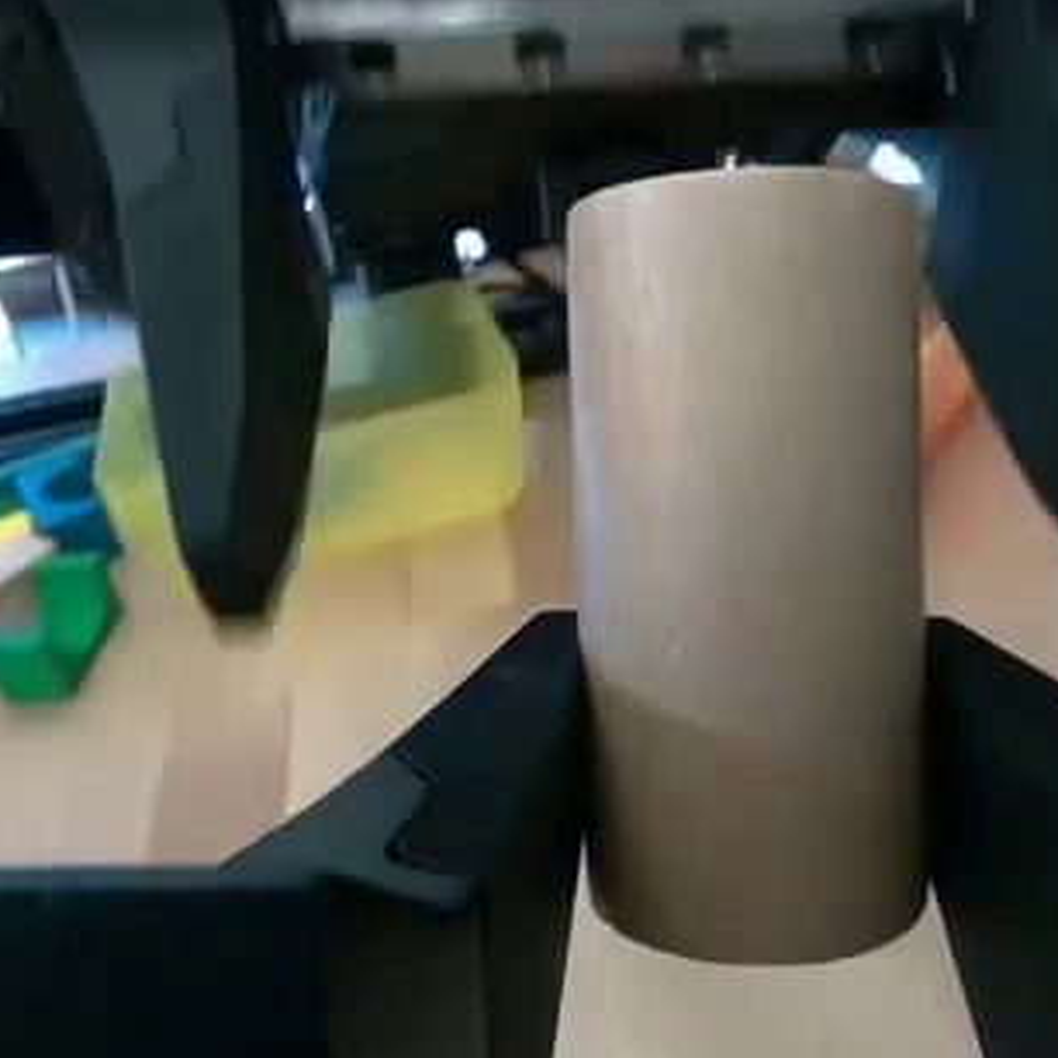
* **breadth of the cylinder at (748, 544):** 2.8 cm
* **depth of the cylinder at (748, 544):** 8.5 cm
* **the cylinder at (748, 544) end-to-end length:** 6.0 cm
